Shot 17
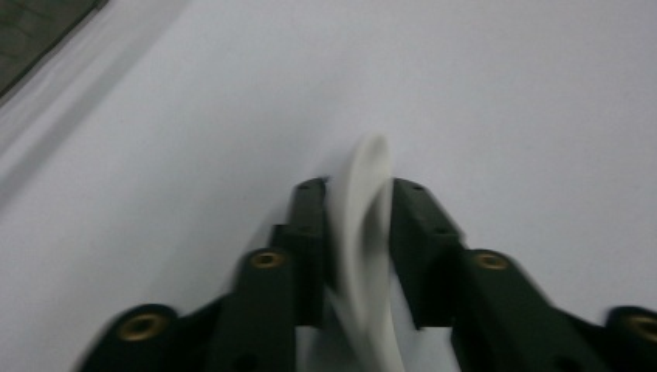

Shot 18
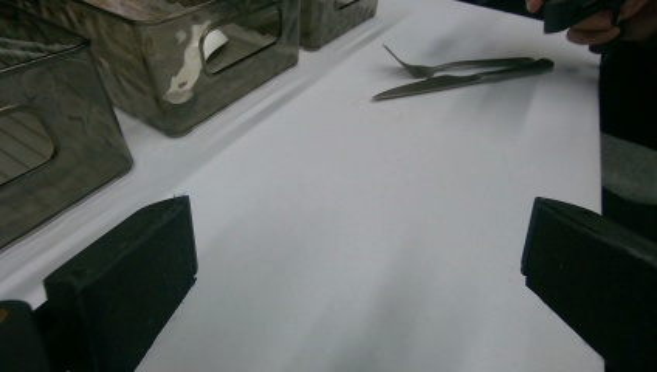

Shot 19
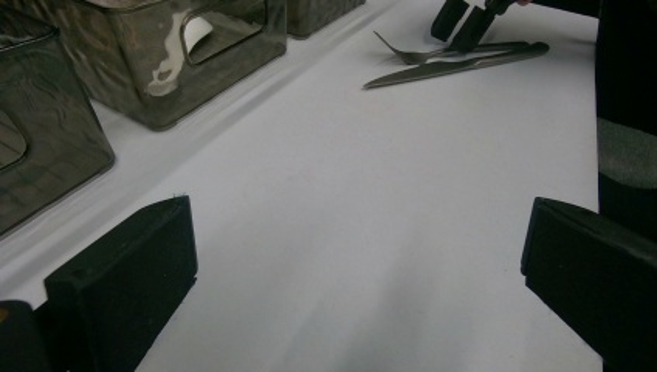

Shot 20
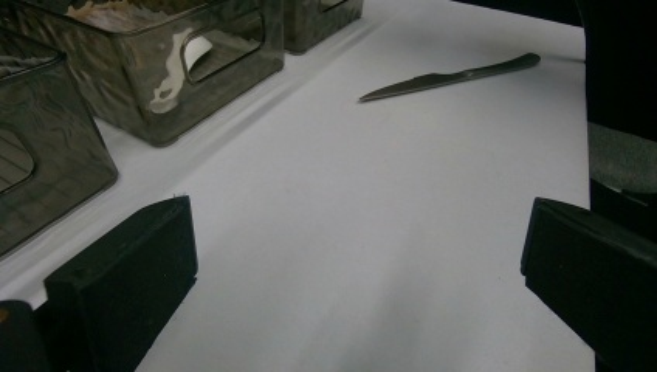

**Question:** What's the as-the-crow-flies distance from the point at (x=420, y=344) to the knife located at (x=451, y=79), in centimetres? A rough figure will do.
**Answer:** Around 25 centimetres.

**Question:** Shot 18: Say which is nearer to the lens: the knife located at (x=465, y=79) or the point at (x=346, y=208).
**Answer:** That's the point at (x=346, y=208).

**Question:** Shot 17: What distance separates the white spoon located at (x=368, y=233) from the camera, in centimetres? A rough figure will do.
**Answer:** Around 10 centimetres.

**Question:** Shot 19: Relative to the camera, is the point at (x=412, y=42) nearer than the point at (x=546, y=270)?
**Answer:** nope

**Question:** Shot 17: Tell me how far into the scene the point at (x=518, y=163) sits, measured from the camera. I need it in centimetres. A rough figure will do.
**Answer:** Approximately 13 centimetres.

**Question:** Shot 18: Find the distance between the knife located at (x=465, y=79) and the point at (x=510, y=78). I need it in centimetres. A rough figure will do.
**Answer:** ~6 centimetres

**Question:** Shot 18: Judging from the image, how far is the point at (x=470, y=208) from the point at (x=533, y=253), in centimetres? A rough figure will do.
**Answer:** Best guess: 14 centimetres.

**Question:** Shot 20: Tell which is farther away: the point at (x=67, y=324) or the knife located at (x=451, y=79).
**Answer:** The knife located at (x=451, y=79) is more distant.

